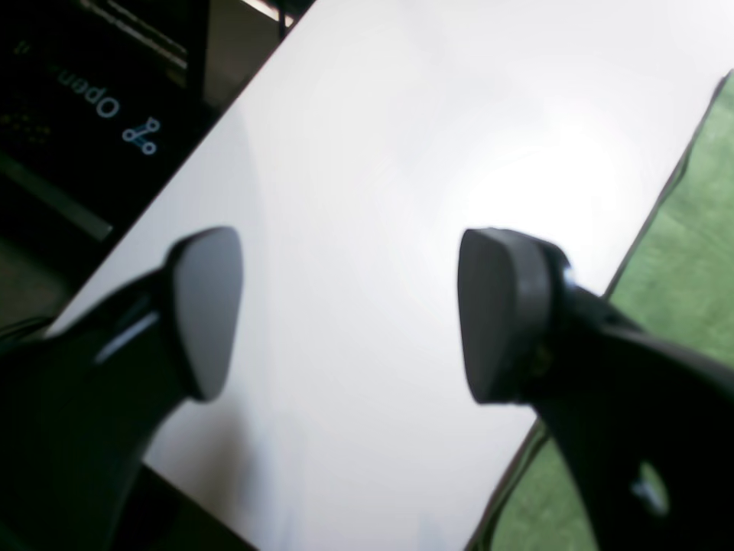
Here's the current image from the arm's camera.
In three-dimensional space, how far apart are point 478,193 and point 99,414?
approx 23.5cm
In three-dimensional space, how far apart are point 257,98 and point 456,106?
approx 13.0cm
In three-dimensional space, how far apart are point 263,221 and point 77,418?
approx 19.8cm
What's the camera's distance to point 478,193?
Roughly 25.8cm.
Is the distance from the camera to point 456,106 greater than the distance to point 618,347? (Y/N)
Y
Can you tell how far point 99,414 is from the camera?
6.4cm or so.
